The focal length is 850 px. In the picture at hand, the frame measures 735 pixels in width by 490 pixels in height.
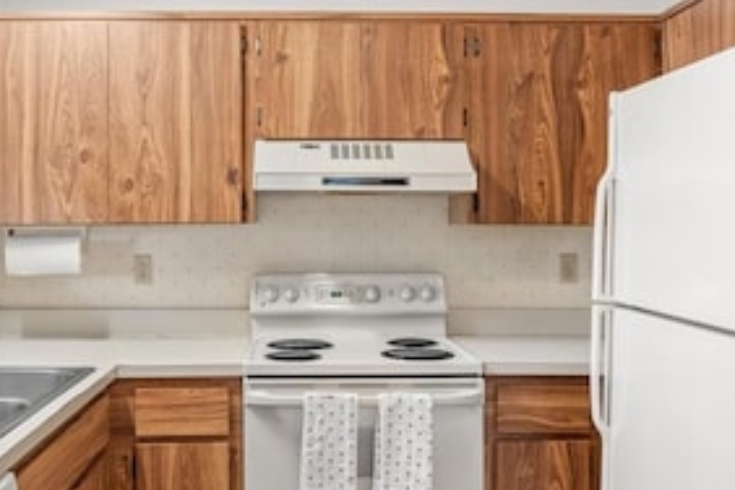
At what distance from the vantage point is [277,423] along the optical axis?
2629 millimetres

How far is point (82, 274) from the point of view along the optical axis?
3.24m

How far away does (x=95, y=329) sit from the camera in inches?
127

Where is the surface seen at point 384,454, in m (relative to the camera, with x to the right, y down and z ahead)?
(0.05, 0.65, 2.62)

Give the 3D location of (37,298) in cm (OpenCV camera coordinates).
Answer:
(-130, 21, 323)

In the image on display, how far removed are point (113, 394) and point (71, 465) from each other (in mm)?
531

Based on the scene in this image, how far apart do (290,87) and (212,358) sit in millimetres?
1000

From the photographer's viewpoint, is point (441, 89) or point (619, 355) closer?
point (619, 355)

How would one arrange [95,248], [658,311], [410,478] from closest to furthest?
[658,311] < [410,478] < [95,248]

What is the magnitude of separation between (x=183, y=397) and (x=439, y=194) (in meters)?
1.24

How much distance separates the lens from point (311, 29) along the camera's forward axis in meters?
3.03

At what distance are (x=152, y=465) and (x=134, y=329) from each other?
0.73 m

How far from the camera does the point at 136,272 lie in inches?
128

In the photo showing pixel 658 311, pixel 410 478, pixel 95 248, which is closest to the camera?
pixel 658 311

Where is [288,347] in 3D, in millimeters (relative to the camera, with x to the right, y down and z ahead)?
(-290, 369, 2997)

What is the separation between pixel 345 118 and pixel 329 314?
74 centimetres

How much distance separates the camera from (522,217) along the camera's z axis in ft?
10.2

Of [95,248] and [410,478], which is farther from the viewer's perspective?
[95,248]

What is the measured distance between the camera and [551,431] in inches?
110

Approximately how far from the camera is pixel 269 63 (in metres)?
3.01

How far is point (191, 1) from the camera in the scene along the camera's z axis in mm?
3253

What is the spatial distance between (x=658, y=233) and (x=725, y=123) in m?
0.35
